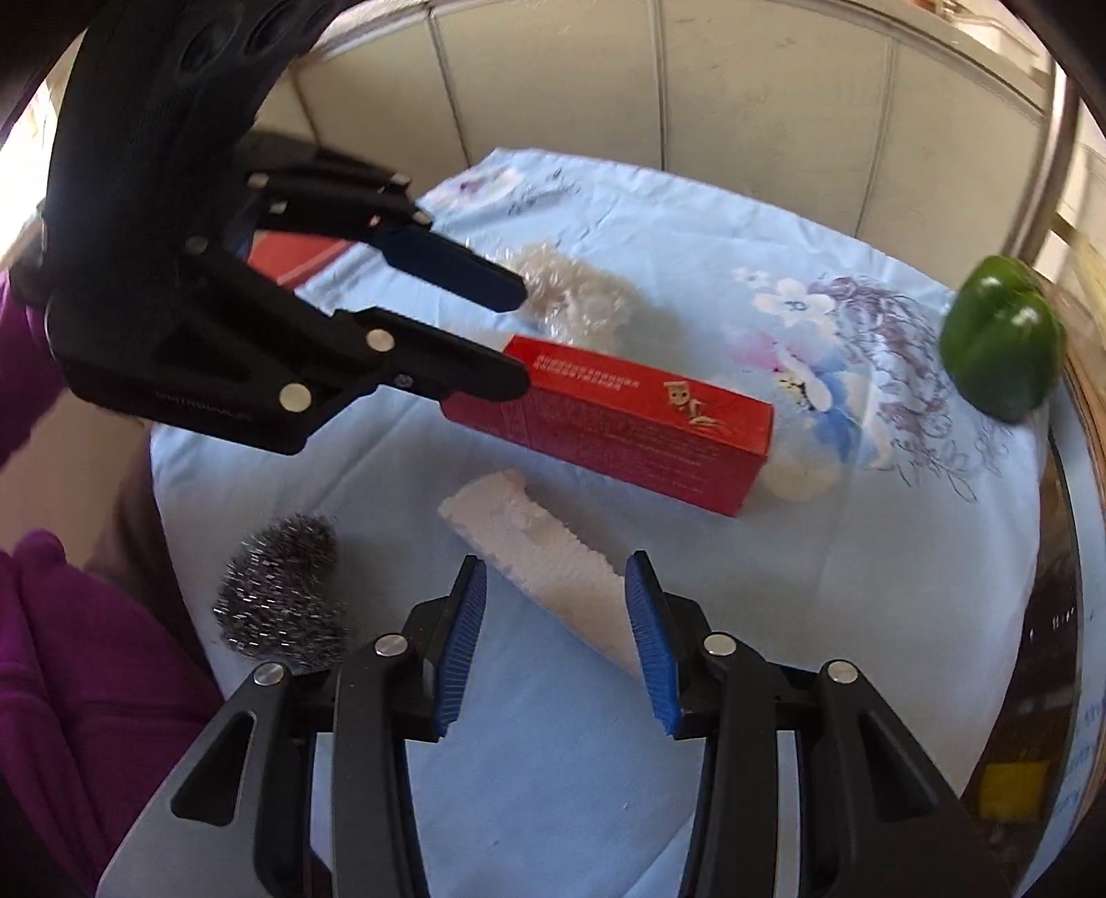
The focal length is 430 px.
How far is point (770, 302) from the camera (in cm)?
21.1
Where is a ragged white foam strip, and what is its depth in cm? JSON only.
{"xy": [493, 512], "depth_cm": 16.0}
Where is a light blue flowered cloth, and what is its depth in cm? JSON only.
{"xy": [881, 543], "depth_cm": 13.6}
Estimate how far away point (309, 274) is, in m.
0.29
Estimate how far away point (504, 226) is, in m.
0.28
